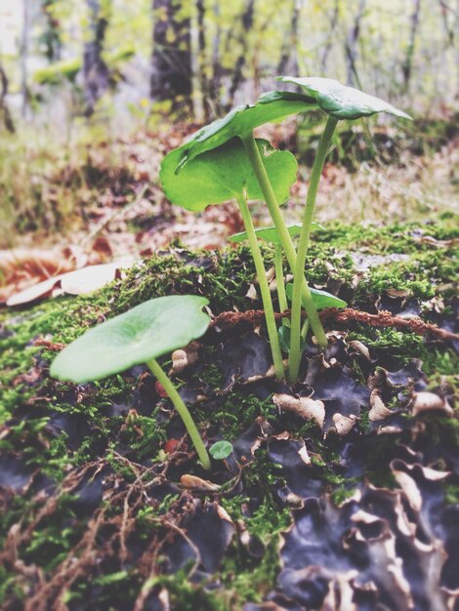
### What's the overall length of the green stem at pixel (304, 251)?
A) 1.3 inches B) 2.7 inches
B

### Please work out how wide the green plant at pixel (267, 184) is.
A) 5.3 inches B) 2.5 inches C) 11.4 inches D) 24.5 inches
B

### The large green leaf at pixel (132, 338): how long?
A) 0.8 inches B) 1.5 inches
B

### longest dimension the plant sprout at pixel (337, 111)
A) 1.3 inches B) 0.6 inches C) 0.3 inches D) 2.6 inches
D

